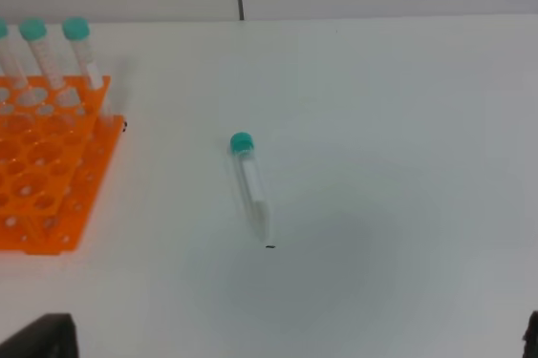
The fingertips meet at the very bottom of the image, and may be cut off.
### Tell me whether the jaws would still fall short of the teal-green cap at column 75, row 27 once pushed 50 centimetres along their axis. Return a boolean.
false

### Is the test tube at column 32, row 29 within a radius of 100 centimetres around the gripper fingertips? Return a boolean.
true

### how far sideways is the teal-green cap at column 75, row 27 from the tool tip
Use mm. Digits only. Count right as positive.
-171

